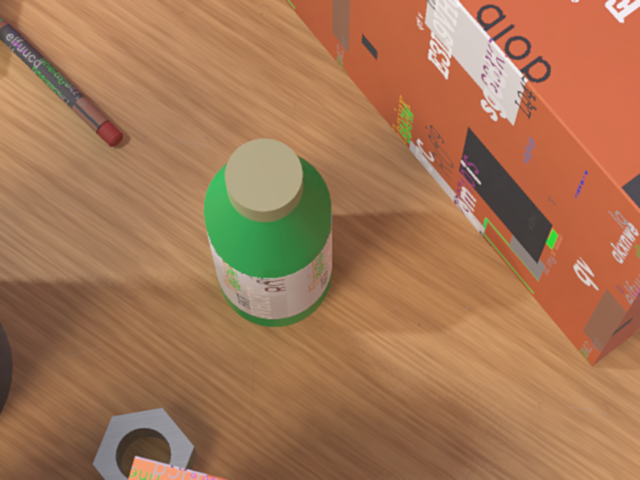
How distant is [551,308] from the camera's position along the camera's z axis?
73.8cm

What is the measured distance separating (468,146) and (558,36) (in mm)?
108

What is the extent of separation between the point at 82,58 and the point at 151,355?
152 millimetres

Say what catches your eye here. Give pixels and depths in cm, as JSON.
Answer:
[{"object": "bottle", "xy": [270, 233], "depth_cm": 64.8}]

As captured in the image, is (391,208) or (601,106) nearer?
(601,106)

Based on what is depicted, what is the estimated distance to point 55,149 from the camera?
77.6 centimetres

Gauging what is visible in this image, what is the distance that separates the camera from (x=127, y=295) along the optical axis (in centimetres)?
75.4

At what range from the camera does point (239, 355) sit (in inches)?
29.32

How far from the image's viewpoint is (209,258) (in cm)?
75.9

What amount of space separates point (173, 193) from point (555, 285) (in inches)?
7.30

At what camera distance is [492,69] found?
2.004 feet

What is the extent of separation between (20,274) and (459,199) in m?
0.206

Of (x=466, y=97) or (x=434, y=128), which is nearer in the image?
(x=466, y=97)

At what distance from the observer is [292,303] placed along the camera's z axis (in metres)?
0.716

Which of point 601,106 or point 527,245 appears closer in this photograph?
point 601,106

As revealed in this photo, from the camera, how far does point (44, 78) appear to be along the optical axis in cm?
78.0

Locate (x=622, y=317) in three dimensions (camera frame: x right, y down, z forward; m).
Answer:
(0.122, 0.031, 0.661)

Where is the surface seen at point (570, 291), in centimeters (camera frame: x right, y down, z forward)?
(10.7, 2.2, 69.8)
